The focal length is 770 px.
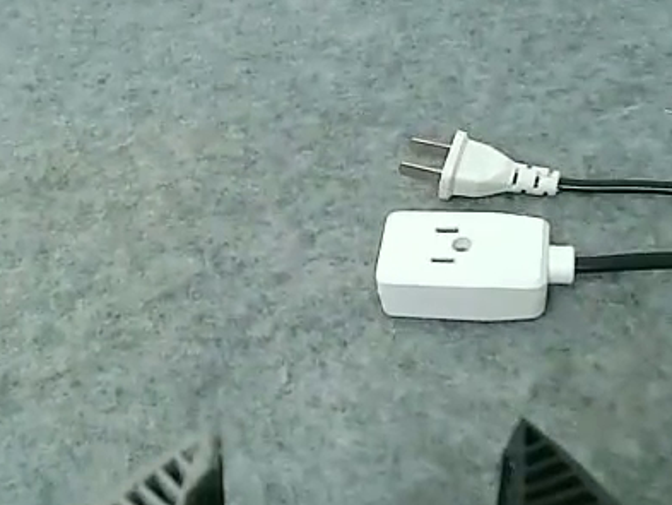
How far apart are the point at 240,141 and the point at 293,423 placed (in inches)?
5.16

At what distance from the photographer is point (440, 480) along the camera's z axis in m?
0.210

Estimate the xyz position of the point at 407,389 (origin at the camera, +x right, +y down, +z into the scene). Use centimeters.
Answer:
(2.2, 4.1, 23.0)

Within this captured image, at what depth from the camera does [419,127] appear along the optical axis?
30.3 centimetres

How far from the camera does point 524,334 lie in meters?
0.236

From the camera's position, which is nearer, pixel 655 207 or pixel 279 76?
pixel 655 207

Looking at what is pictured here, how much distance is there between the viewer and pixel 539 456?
121mm

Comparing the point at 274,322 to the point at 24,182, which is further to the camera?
the point at 24,182

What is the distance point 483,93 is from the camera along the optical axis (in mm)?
309

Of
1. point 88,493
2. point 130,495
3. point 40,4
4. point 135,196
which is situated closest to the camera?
point 130,495

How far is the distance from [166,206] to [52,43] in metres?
0.140

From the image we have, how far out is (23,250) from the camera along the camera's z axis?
29.4 cm

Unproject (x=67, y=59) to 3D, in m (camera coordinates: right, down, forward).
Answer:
(-0.127, -0.091, 0.370)

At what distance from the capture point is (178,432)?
233mm

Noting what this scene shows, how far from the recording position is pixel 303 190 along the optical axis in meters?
0.290

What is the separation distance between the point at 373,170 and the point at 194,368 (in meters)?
0.101

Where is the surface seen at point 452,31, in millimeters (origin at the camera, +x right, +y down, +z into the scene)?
(49, -93, 338)

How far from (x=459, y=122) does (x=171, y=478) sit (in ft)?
0.731

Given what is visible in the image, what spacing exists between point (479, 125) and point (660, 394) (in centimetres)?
12.5

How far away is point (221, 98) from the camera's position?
0.334 meters

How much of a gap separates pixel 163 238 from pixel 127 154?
0.053 meters

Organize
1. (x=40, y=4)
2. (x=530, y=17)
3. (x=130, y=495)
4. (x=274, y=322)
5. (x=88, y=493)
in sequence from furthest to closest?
(x=40, y=4)
(x=530, y=17)
(x=274, y=322)
(x=88, y=493)
(x=130, y=495)
